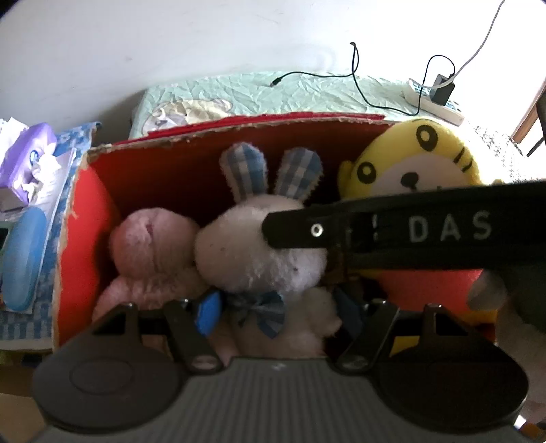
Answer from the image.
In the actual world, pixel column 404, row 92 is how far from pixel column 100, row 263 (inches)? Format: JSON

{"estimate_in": 25.6}

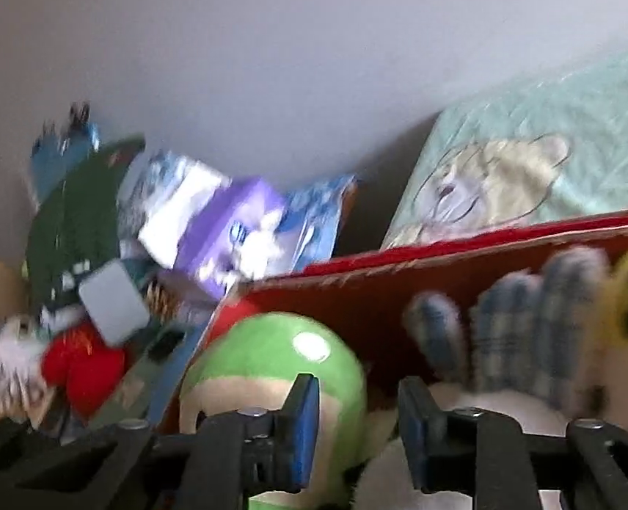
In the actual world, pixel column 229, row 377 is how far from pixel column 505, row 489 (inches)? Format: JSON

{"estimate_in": 5.8}

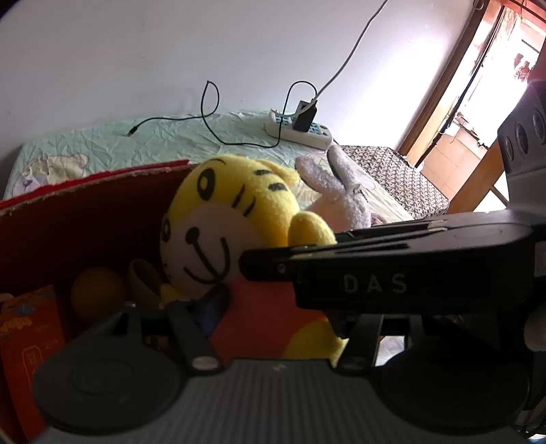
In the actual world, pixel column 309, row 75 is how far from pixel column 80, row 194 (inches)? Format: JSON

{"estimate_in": 27.6}

